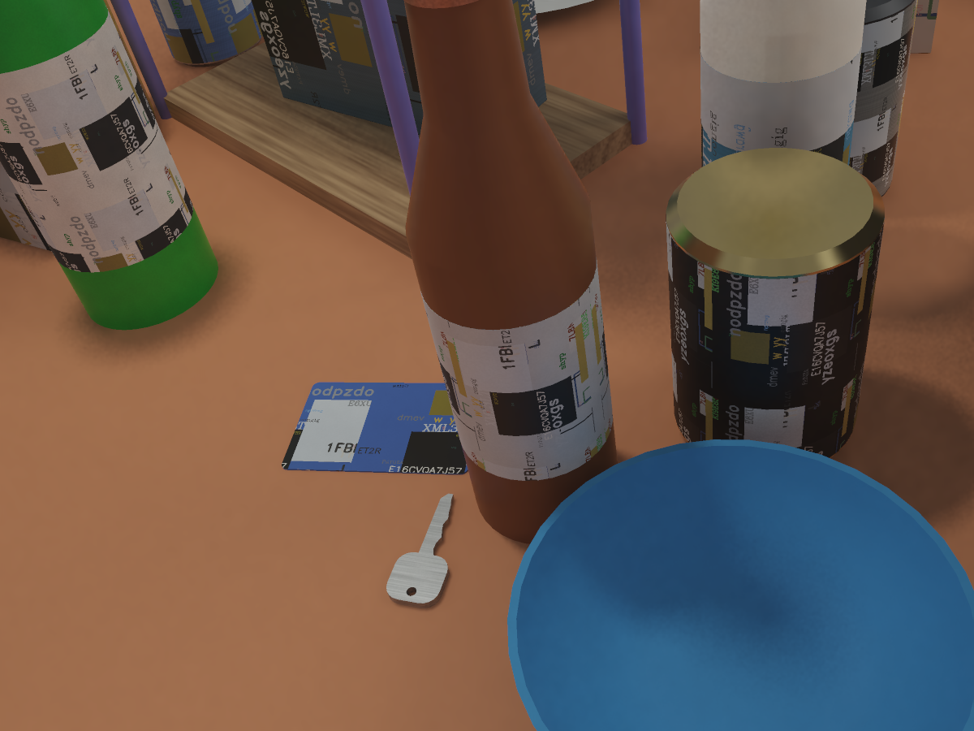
> So how far is the can at column 772, row 297 from the card at column 377, row 430? (Unit: mm) Tell me briefly.
195mm or so.
> what depth is the key at column 423, row 565 at
(Unit: mm) Answer in a sentence.
I'd estimate 391mm.
> How far from the camera would you say the can at column 772, row 297 is? (Unit: mm) Tell me briefly.
Roughly 332mm from the viewpoint.
> From where this photo was taken, how far away is the card at column 377, row 430? (Unit: mm) Answer in a sentence.
The card at column 377, row 430 sits about 452mm away.
> Based on this photo, what's the distance between point column 713, row 633 and the key at column 423, row 565? (Unit: mm) Tell me briefly.
Around 113mm, point to point.
> How much distance separates the camera from point column 713, row 633? (Unit: mm) Tell me briefly.
350mm, roughly.
> what is distance between point column 46, row 102 and point column 774, row 546
(Unit: mm) Answer in a sentence.
I'd say 362mm.
